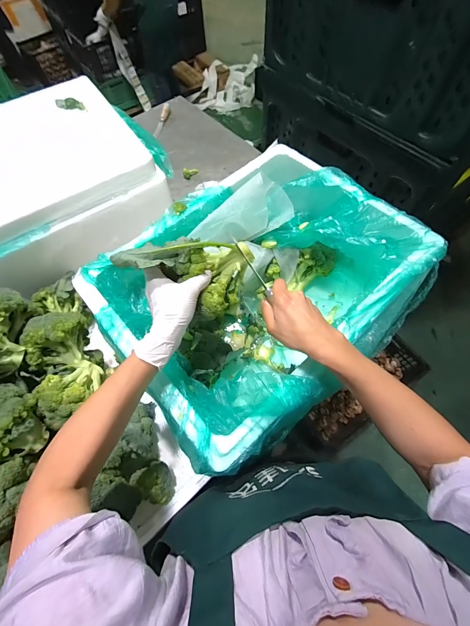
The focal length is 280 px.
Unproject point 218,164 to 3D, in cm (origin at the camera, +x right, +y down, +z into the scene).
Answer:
(-5.8, -51.9, 96.7)

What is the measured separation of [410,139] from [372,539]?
709mm

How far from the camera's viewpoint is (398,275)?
0.473m

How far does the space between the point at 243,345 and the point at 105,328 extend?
11.62 inches

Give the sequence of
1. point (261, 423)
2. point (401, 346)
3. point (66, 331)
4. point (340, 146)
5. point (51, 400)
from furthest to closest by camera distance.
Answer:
point (401, 346), point (340, 146), point (66, 331), point (51, 400), point (261, 423)

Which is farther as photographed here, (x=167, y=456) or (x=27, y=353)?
(x=167, y=456)

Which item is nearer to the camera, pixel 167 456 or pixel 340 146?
pixel 167 456

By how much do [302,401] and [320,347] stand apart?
9.5cm

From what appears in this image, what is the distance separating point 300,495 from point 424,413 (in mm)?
181

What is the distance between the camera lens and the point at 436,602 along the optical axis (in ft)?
0.649

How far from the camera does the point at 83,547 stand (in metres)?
0.228

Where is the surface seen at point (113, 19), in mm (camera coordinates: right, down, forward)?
(-745, -1801, 1687)

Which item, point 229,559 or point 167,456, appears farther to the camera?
point 167,456

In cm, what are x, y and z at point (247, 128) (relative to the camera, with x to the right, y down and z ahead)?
(9.7, -146.3, 218.9)

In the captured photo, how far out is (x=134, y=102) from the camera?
7.029ft

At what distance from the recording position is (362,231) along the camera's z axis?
53.1cm

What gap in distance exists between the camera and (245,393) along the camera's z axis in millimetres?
378

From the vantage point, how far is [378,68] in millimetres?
563

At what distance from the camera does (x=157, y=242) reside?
542 millimetres

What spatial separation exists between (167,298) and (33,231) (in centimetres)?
38.9

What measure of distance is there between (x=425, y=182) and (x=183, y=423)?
2.365 ft

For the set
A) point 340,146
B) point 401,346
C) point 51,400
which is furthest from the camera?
point 401,346

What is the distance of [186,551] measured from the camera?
0.884 feet
